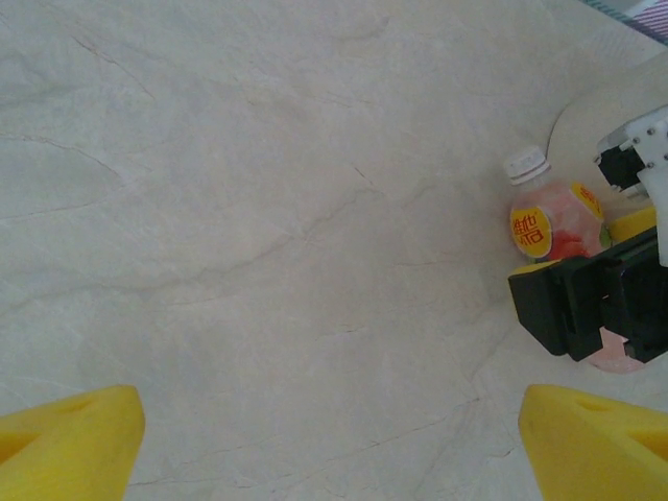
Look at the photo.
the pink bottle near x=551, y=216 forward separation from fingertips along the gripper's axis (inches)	8.8
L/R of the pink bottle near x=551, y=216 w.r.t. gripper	right
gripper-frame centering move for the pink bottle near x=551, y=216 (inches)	6.8 to the right and 1.6 down
